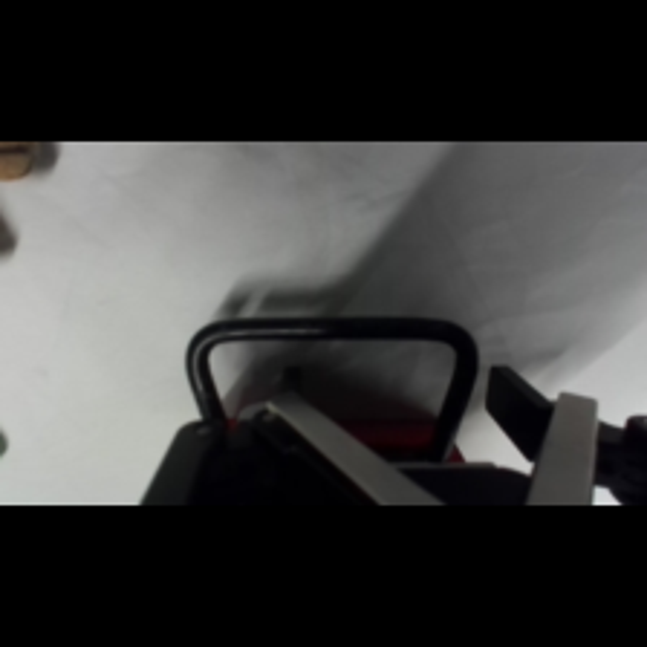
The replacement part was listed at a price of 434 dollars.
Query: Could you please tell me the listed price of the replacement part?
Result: 434 dollars
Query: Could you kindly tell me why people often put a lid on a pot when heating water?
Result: A lid keeps the heat in, so the water boils sooner.
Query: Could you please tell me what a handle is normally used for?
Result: A handle is normally used for gripping something so it can be held, carried or moved.
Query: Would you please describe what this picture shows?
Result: A dark device with a black looped bar and grey metal strips sits at the bottom of the view, over a pale surface with a broad shadow and a few blurry items at the left edge.
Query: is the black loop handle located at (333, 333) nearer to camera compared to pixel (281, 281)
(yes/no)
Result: yes
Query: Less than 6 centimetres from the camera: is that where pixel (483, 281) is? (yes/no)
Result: no
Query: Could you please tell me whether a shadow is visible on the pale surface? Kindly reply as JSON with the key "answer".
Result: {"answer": "yes"}
